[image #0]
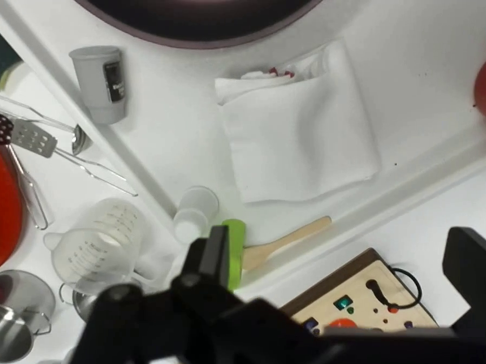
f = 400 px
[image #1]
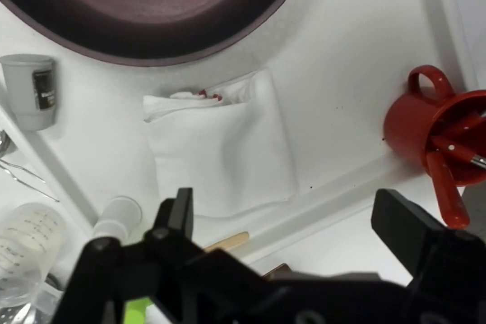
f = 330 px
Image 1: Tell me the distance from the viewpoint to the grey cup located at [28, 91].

31.6cm

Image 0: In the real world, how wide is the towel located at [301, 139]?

14.9cm

